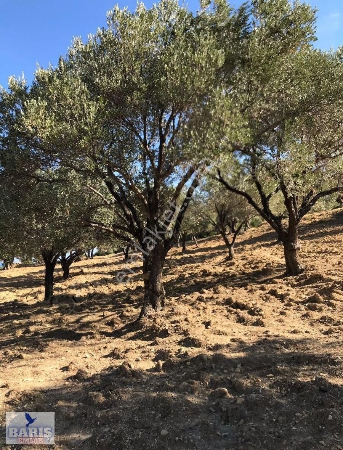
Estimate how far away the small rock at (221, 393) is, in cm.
403.1
